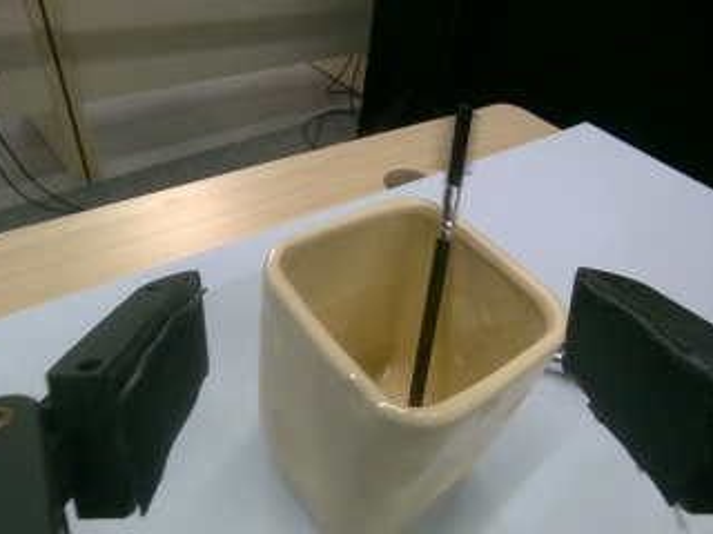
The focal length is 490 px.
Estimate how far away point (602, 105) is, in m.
0.988
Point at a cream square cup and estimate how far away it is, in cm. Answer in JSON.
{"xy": [373, 455], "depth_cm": 13.4}
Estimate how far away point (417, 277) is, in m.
0.210
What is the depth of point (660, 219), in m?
0.408
